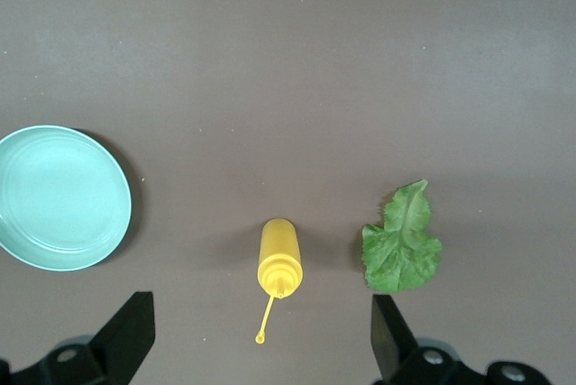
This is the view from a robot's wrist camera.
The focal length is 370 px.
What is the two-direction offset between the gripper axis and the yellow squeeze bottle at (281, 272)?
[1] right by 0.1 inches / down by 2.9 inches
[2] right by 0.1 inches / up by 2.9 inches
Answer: 1
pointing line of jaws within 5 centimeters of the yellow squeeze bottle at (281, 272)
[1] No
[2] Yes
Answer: 1
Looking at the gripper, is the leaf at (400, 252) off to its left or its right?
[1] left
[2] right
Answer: 2
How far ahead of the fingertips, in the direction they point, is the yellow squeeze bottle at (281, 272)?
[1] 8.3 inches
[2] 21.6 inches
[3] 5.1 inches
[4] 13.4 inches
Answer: 1
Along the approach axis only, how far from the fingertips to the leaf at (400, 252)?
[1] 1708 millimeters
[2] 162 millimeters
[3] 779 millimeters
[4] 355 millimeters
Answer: 4
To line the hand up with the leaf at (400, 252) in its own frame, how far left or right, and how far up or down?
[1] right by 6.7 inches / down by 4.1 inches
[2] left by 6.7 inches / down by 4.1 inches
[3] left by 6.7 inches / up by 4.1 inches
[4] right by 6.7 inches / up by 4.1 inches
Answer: 1
